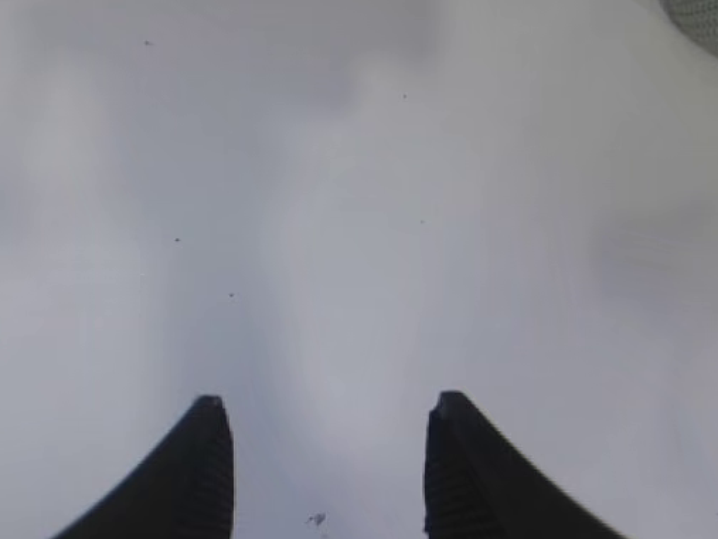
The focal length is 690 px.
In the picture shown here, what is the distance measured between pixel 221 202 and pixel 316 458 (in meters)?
0.124

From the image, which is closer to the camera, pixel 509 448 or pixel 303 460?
pixel 509 448

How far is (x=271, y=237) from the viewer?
0.303 metres

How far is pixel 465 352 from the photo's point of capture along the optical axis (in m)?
0.319

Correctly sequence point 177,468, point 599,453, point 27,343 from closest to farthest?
1. point 177,468
2. point 27,343
3. point 599,453

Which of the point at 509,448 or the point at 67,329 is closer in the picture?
the point at 509,448

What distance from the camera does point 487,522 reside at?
0.272ft

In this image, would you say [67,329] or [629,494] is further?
[629,494]

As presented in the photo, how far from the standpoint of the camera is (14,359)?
296 mm

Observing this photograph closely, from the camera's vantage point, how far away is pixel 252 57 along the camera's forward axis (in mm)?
293

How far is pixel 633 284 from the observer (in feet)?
1.067

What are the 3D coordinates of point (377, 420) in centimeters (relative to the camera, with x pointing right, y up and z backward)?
(0.8, -6.9, -31.8)

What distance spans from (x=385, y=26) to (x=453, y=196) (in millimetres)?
79

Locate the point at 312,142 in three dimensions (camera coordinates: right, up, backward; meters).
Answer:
(-0.020, 0.055, -0.300)

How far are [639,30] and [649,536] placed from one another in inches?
9.25

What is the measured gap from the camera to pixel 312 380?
1.026 ft

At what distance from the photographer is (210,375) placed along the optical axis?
1.008ft

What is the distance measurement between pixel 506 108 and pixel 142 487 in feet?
0.853

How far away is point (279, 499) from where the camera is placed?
1.042ft

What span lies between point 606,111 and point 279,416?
0.654 ft

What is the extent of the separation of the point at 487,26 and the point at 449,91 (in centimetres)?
3.2

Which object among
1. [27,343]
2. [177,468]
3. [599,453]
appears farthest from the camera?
[599,453]

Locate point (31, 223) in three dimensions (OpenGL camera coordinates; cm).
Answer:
(-13.8, 1.9, -29.0)
